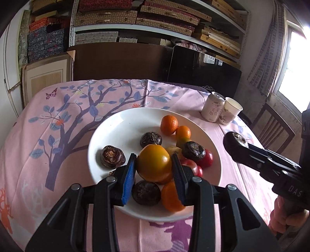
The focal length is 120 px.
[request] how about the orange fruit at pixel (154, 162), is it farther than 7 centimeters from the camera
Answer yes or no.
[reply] Yes
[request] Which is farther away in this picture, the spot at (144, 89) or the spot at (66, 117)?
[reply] The spot at (144, 89)
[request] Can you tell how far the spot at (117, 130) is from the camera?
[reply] About 24.8 centimeters
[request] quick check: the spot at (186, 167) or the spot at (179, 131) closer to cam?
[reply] The spot at (186, 167)
